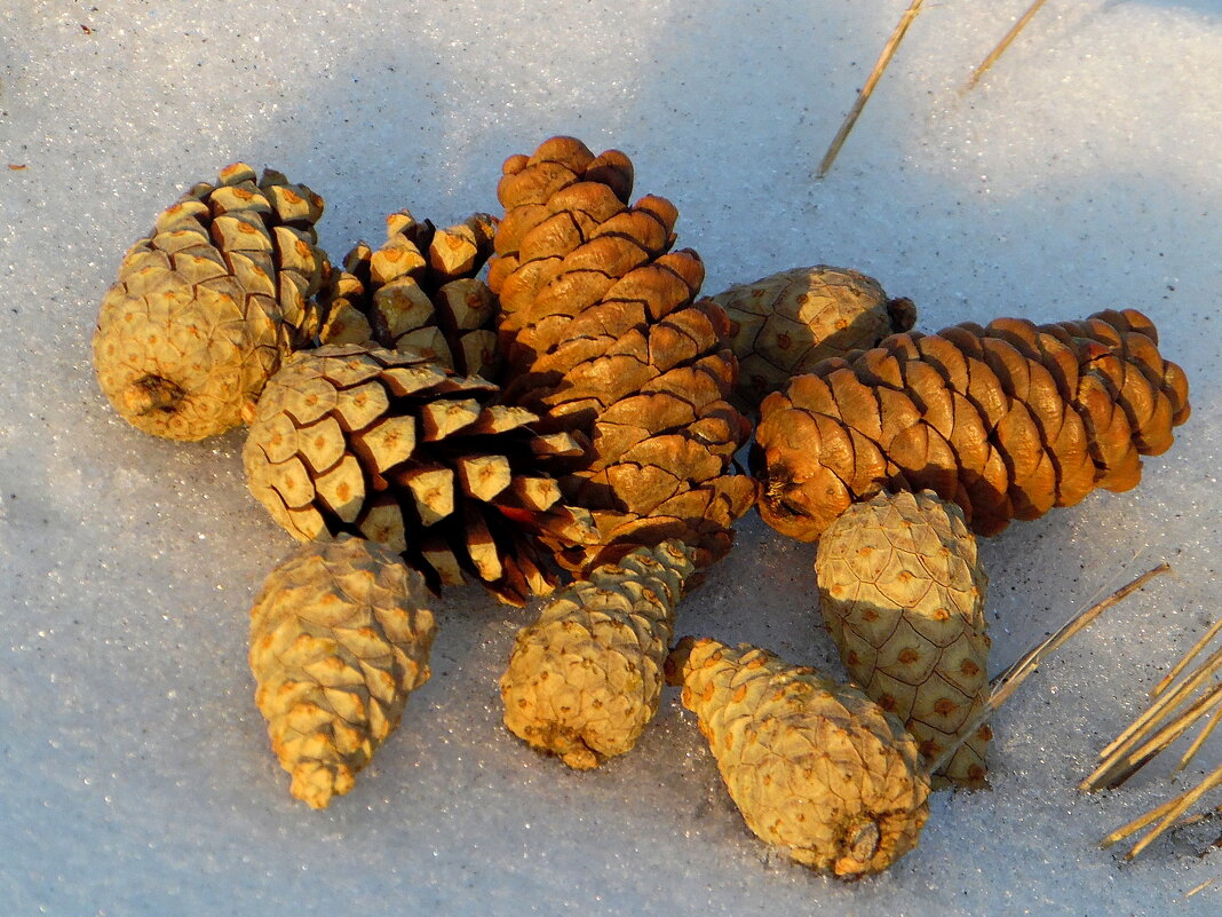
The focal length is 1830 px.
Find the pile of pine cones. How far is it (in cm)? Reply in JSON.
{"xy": [615, 474], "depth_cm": 30.2}
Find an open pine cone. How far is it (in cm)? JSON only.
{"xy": [617, 354], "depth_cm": 30.4}
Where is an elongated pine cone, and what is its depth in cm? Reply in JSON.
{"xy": [971, 419], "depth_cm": 31.3}
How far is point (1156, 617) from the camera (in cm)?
33.5
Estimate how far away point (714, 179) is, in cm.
39.3
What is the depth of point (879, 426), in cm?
31.3
